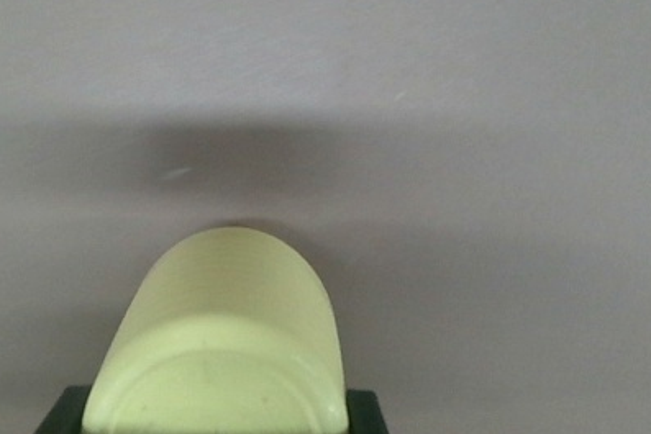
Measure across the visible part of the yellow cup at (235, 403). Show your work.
Actual size ≈ 5.6 cm
Edges: (87, 403), (343, 403)
Size in pixels = 343 − 87 = 256 px
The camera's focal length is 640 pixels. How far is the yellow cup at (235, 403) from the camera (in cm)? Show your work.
Depth = focal length × actual size ÷ size in pixels = 640 × 5.6 ÷ 256 = 14.0 cm
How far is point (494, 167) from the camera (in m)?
0.250
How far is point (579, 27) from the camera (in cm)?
24.5
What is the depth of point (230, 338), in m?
0.137
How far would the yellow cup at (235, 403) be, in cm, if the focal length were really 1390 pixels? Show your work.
Depth = focal length × actual size ÷ size in pixels = 1390 × 5.6 ÷ 256 = 30.4 cm
